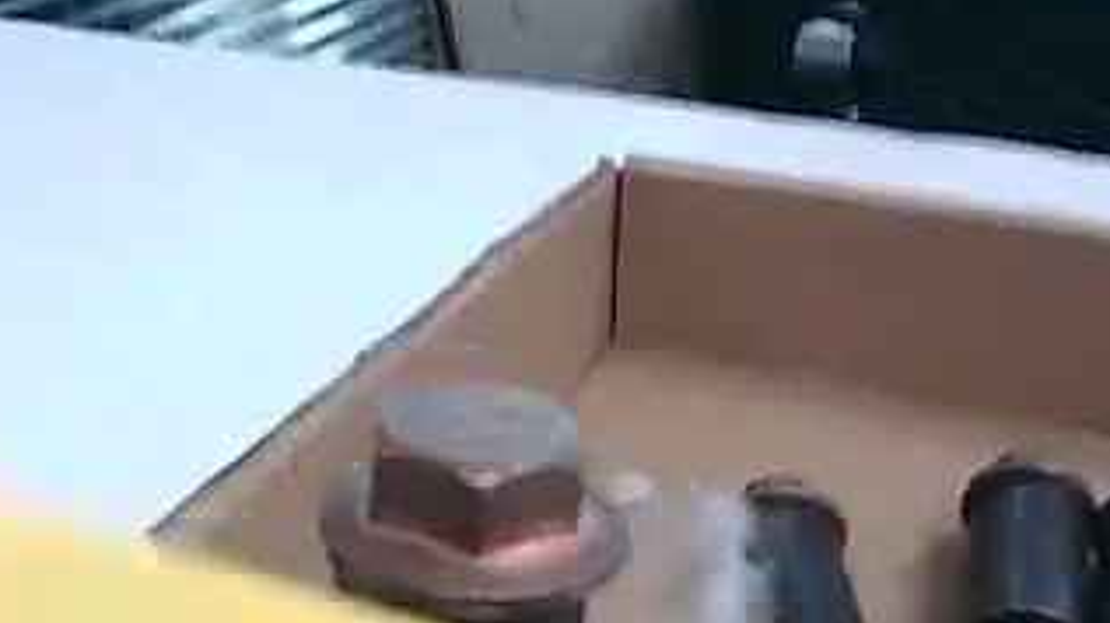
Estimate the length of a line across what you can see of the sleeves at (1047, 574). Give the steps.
Actual size ~ 1.7 cm
Edges: (969, 576), (1092, 573)
Size in the image = sqrt((1092 - 969)**2 + (576 - 573)**2) = 123 px
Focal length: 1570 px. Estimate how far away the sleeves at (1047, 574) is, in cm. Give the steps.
Distance = focal length * actual size / size in the image = 1570 * 1.7 / 123 = 21.7 cm
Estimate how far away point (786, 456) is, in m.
0.28
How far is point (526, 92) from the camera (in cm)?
50.2
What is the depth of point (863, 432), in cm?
29.0
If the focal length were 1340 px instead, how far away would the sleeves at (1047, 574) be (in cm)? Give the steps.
Distance = focal length * actual size / size in the image = 1340 * 1.7 / 123 = 18.5 cm
